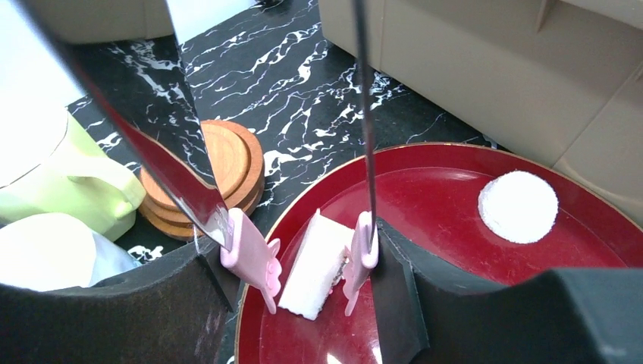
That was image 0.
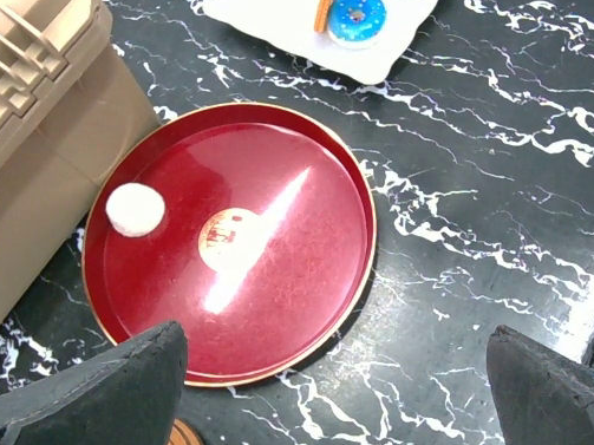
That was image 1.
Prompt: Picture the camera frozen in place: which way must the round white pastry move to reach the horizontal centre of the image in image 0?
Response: left

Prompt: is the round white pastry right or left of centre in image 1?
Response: left

